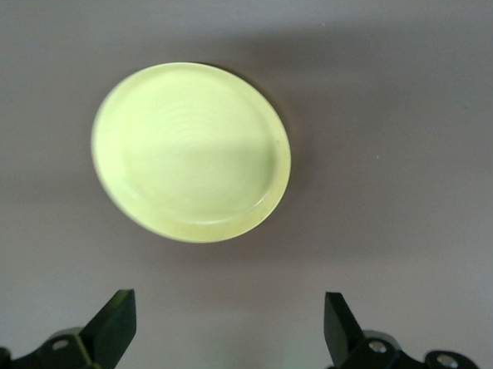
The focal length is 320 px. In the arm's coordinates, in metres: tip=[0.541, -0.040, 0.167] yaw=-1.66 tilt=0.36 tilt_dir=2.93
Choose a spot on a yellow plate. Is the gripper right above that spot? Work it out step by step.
Yellow plate: at (189, 143)
Spot straight below the gripper: (248, 161)
Offset right in the image ≈ -0.057 m
Offset up in the image ≈ 0.018 m
Image right, in the arm's axes = (cos(yaw), sin(yaw)) = (cos(-1.66), sin(-1.66)) = (-0.089, -0.996)
Image up, in the arm's axes = (-sin(yaw), cos(yaw)) = (0.996, -0.089)
Move = offset right · image right + offset up · image up = -0.057 · (-0.089, -0.996) + 0.018 · (0.996, -0.089) = (0.023, 0.055) m
New position = tip + move = (0.541, -0.040) + (0.023, 0.055) = (0.564, 0.015) m
Length of the move = √(0.023² + 0.055²) = 0.060 m
Lined up (within 0.02 m)? 0.060 ≥ 0.02, so no
